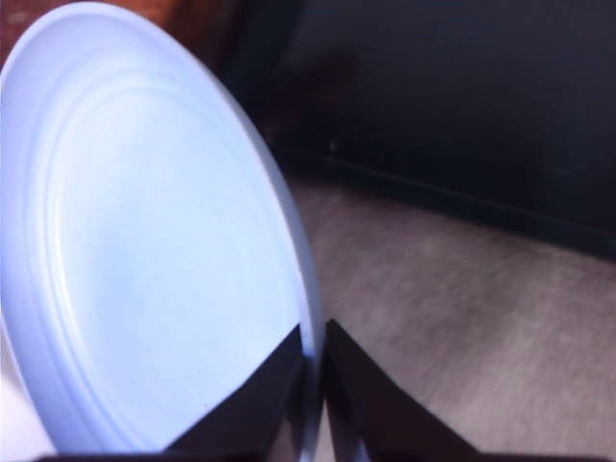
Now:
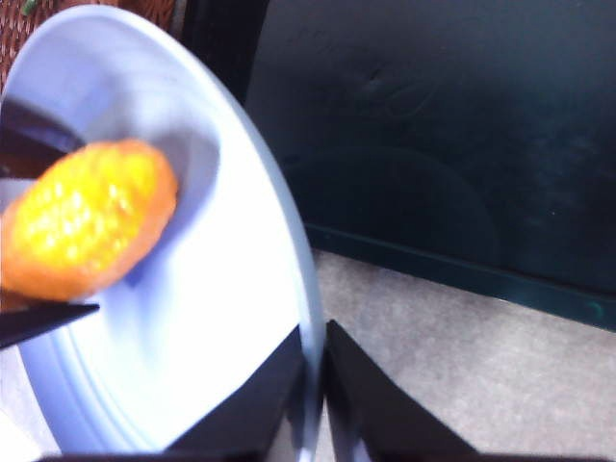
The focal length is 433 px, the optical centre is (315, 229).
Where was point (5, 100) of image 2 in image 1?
out of view
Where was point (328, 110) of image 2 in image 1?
[384, 66]
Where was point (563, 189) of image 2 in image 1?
[590, 146]
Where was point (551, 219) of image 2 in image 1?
[577, 171]
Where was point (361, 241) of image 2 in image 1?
[401, 182]
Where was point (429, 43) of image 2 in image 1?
[487, 18]
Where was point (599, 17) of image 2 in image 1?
out of view
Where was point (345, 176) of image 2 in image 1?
[392, 125]
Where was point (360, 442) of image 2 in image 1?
on the gripper
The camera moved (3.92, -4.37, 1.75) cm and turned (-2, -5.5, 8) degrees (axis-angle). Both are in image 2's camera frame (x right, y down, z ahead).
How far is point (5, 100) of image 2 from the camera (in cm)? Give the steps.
Same point in image 1: out of view, so can't triangulate
Depth by eye ~ 15.7 cm
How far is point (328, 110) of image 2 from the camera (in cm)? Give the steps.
Same point in image 1: (384, 66)
Lens distortion: small
Corrected for the turn = (384, 66) rotated by (2, 5.5, -8) degrees = (403, 34)
Parallax in y = 34 - 110 = -76 px
Pixels from centre = 34 - 229 = -195 px
Depth = (focal length * move down - pixels from centre * move ahead) / parallax = (433 * (-4.37) - (-195) * 1.75) / (-76) = (-1892.21 - (-341.25)) / (-76) = -1550.96 / (-76) = 20.4 cm
